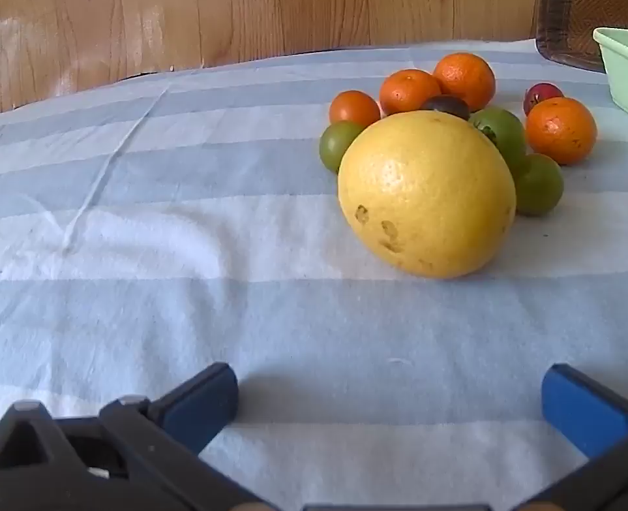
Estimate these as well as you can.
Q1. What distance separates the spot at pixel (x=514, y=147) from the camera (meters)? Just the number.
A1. 0.197

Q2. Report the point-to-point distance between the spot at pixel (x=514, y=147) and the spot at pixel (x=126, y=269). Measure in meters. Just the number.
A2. 0.183

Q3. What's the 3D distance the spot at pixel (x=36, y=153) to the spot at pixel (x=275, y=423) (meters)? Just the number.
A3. 0.318

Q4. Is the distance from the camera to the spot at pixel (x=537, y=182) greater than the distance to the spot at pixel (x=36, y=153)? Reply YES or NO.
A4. NO

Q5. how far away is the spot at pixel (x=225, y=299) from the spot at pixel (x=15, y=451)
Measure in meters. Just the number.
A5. 0.117

